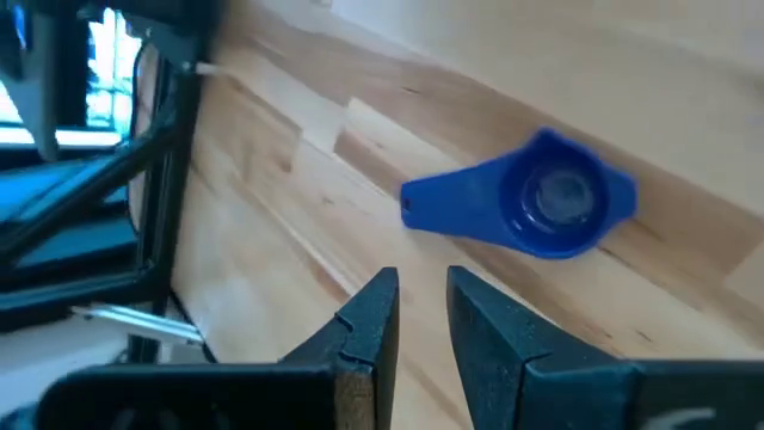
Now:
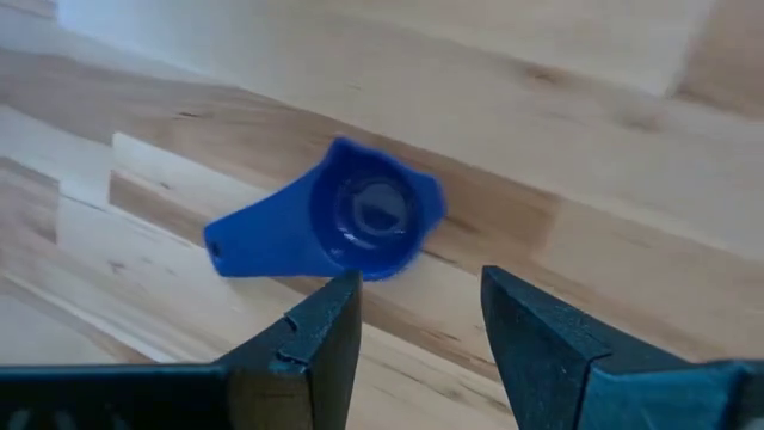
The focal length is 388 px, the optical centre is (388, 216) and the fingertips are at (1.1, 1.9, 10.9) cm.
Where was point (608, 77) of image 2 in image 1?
out of view
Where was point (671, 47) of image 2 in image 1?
out of view
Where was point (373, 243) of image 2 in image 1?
[551, 227]
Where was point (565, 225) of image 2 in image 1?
out of view
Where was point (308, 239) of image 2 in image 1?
[492, 212]
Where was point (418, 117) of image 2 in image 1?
[628, 120]
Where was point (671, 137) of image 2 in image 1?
out of view
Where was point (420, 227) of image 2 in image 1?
[602, 224]
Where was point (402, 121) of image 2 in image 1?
[610, 122]
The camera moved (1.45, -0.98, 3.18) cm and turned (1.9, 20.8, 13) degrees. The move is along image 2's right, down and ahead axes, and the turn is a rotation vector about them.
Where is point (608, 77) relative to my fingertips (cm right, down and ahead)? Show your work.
Match in image 1: out of view, so can't triangulate
Depth: about 13.9 cm
Right of the camera = (x - centre x) * depth / focal length = (608 - 388) * 13.9 / 388 = 7.9 cm
Down from the camera = (y - centre y) * depth / focal length = (77 - 216) * 13.9 / 388 = -5.0 cm
Offset = (right, down, depth) - fingertips = (7.9, -5.0, 13.9) - (1.1, 1.9, 10.9) = (6.8, -6.9, 3.0) cm
Between the fingers? no
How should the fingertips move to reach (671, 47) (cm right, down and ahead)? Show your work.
Match in image 1: out of view, so can't triangulate
Depth: about 13.2 cm
Right of the camera = (x - centre x) * depth / focal length = (671 - 388) * 13.2 / 388 = 9.6 cm
Down from the camera = (y - centre y) * depth / focal length = (47 - 216) * 13.2 / 388 = -5.7 cm
Offset = (right, down, depth) - fingertips = (9.6, -5.7, 13.2) - (1.1, 1.9, 10.9) = (8.5, -7.6, 2.3) cm
Between the fingers? no
